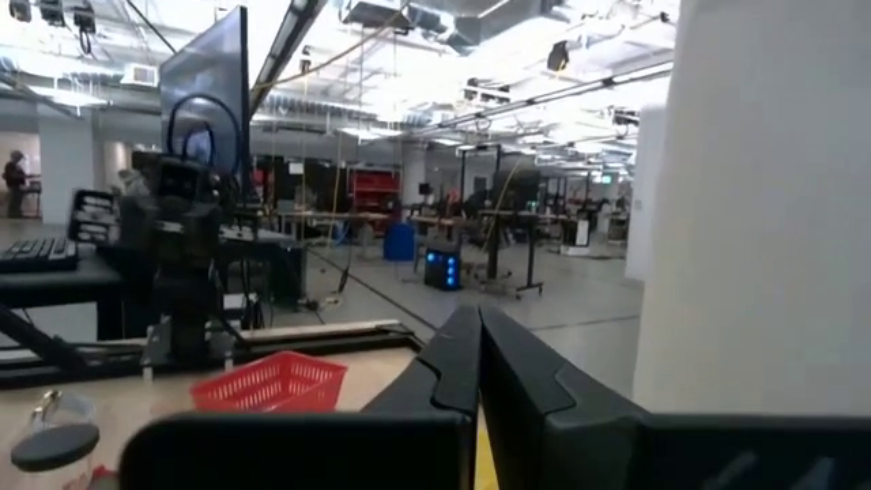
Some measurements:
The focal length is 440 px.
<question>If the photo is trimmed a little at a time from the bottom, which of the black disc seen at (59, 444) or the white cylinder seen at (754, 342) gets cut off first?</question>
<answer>the black disc</answer>
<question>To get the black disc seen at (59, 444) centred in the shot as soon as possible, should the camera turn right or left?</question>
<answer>left</answer>
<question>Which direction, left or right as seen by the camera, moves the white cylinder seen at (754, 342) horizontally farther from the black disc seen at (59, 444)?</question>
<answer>right</answer>
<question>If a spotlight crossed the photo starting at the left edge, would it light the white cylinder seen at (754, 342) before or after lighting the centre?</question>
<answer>after</answer>
